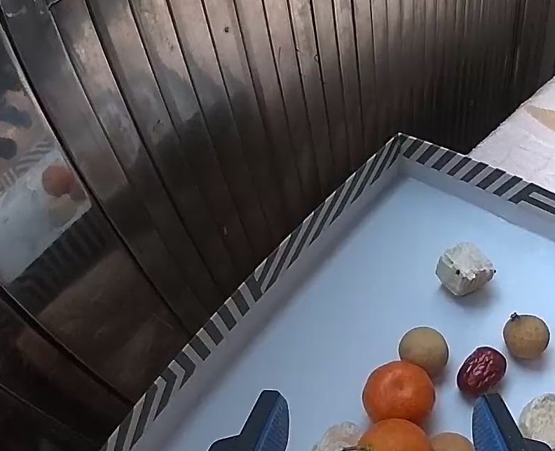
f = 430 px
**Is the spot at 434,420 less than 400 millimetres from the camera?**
yes

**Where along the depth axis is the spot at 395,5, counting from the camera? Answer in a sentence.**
The range from the camera to the spot at 395,5 is 353 millimetres.

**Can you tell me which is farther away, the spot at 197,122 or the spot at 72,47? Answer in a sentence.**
Of the spot at 197,122 and the spot at 72,47, the one sitting further away is the spot at 197,122.

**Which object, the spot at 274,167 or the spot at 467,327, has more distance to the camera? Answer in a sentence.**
Of the two, the spot at 274,167 and the spot at 467,327, the farther is the spot at 274,167.

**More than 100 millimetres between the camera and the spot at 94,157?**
yes

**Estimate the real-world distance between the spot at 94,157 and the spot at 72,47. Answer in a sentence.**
The direct distance between the spot at 94,157 and the spot at 72,47 works out to 63 millimetres.

